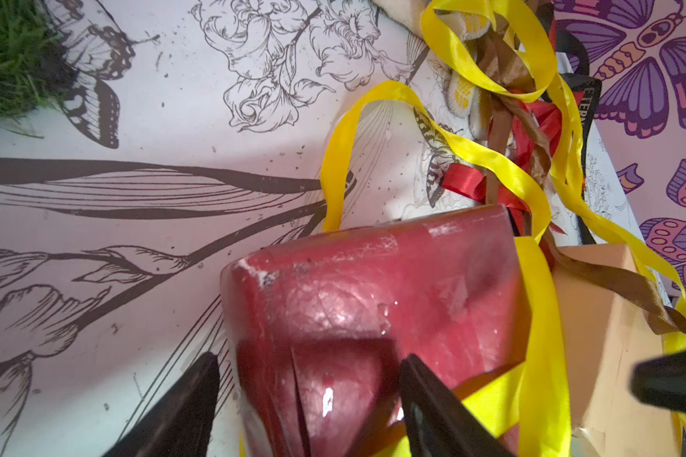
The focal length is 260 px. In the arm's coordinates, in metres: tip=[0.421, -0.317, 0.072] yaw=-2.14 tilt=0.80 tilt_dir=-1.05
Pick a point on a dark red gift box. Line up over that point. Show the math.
Dark red gift box: pixel (339, 302)
Where the gripper would land: (310, 368)
Offset right in the image ≈ 0.002 m
Offset up in the image ≈ 0.024 m
Image right, in the arm's axes = (cos(yaw), sin(yaw)) = (cos(-2.14), sin(-2.14)) = (-0.539, -0.842)
Image up, in the arm's axes = (-sin(yaw), cos(yaw)) = (0.842, -0.539)
Move = offset right × image right + offset up × image up = 0.002 × (-0.539, -0.842) + 0.024 × (0.842, -0.539) = (0.019, -0.015) m
Goal = tip + move = (0.421, -0.317) + (0.019, -0.015) = (0.440, -0.332) m
Length of the move = √(0.019² + (-0.015)²) = 0.024 m
Lined up before the move (within 0.02 m)? 0.024 ≥ 0.02, so no
